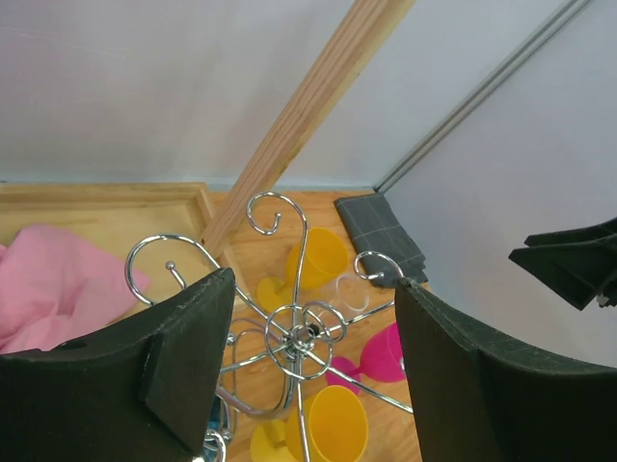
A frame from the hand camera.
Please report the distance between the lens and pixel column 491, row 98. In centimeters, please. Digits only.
85.6
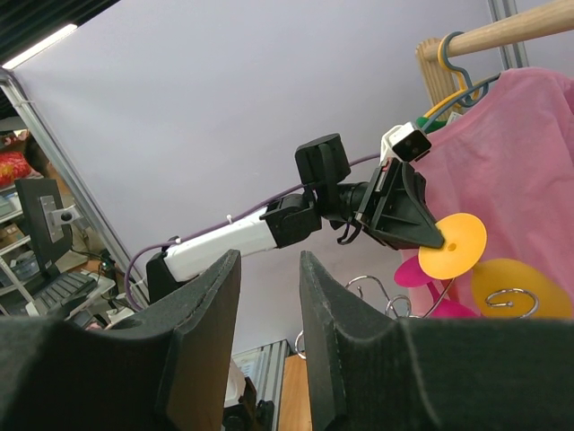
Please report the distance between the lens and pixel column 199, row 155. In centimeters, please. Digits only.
83.1
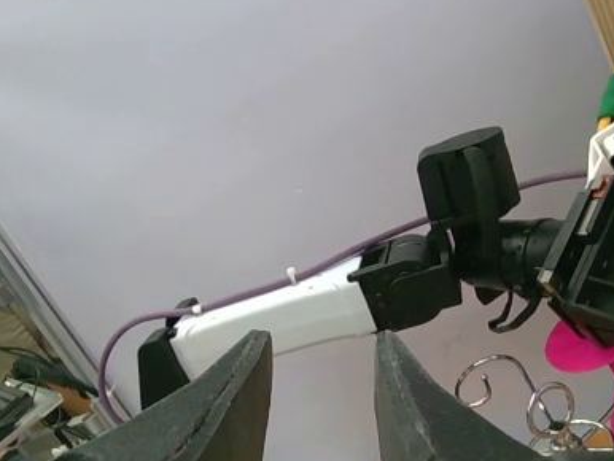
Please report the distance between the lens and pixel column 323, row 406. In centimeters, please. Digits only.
93.7
